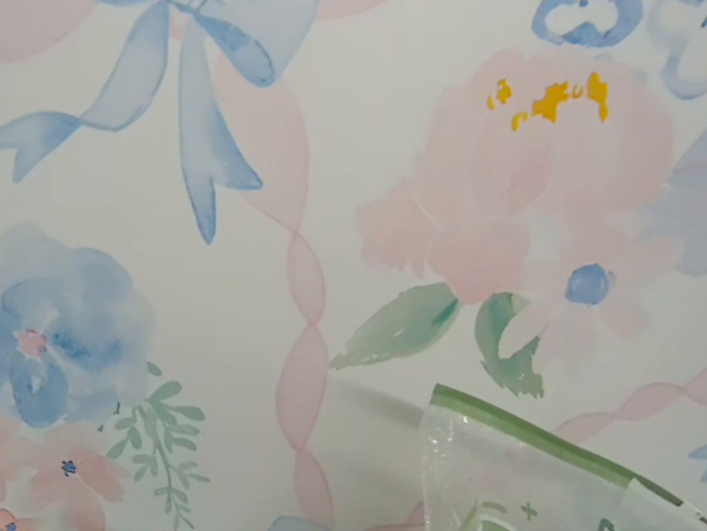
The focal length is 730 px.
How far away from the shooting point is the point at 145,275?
0.483 metres

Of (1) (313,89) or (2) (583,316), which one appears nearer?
(1) (313,89)

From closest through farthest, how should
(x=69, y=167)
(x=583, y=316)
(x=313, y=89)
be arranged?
(x=69, y=167)
(x=313, y=89)
(x=583, y=316)

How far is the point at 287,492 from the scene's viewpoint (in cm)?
56.6

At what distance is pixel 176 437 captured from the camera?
52.5cm

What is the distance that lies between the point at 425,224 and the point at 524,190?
2.44 inches

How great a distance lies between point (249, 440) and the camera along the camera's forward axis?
544mm

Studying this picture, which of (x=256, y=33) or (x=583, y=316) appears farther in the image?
(x=583, y=316)

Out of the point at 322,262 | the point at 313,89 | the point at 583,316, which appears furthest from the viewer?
the point at 583,316

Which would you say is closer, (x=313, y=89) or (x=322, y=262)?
(x=313, y=89)

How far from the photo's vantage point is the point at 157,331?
497 mm

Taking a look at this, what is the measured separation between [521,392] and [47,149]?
374mm

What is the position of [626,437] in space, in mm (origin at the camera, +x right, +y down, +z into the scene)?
(192, 126, 632)

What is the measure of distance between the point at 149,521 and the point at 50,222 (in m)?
0.236

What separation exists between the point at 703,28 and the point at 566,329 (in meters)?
0.177

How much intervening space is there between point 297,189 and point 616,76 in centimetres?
19.3

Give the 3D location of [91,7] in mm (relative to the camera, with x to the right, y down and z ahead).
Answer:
(-150, -141, 429)

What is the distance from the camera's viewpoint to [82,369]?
1.596ft

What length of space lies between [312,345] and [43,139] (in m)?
0.227

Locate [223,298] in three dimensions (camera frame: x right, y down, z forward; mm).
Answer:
(-87, 19, 505)

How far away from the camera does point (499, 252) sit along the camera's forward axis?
1.821 ft

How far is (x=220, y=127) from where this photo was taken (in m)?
0.472

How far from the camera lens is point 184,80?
0.457 metres
